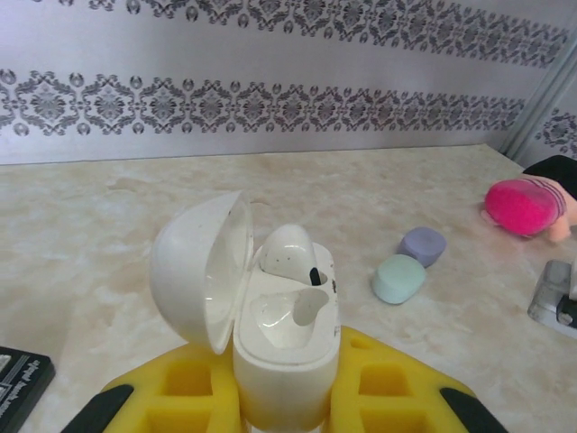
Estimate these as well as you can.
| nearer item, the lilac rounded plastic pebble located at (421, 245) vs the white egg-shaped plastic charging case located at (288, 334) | white egg-shaped plastic charging case |
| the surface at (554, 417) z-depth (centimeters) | 28.7 |
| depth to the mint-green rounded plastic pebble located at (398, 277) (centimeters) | 34.4 |
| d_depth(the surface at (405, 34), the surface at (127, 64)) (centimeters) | 12.9 |
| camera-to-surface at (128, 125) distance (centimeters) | 42.8 |
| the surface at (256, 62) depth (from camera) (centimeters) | 44.8 |
